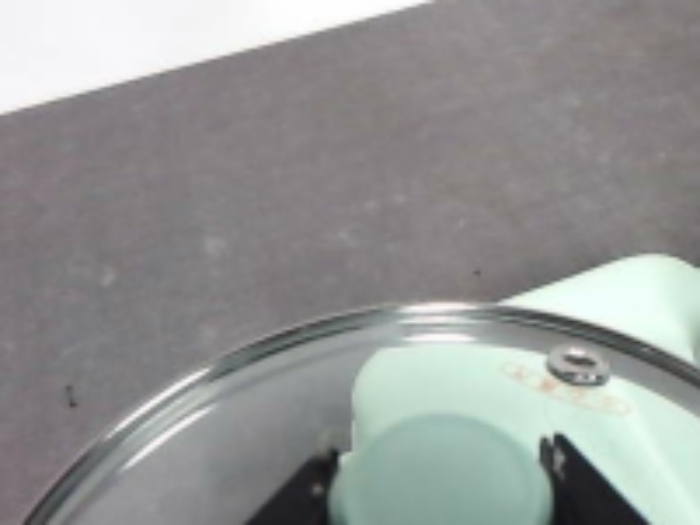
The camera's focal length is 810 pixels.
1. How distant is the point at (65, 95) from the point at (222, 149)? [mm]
A string stretched from the point at (222, 149) to the point at (65, 95) would measure 146 millimetres.
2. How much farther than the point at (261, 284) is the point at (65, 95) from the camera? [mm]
The depth of the point at (65, 95) exceeds that of the point at (261, 284) by 152 millimetres.
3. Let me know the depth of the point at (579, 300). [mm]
Seen from the camera, the point at (579, 300) lies at a depth of 338 millimetres.
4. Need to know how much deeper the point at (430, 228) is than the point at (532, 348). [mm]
Measured from the camera, the point at (430, 228) sits behind the point at (532, 348) by 324 millimetres.
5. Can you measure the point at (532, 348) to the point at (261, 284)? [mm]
The 3D distance between the point at (532, 348) and the point at (261, 284) comes to 324 millimetres.
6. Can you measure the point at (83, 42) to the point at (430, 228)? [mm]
distance from the point at (83, 42) to the point at (430, 228) is roughly 298 millimetres
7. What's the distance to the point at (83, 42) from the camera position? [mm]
The point at (83, 42) lies at roughly 614 millimetres from the camera.
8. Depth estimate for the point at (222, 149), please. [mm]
Looking through the camera, the point at (222, 149) is about 578 millimetres away.
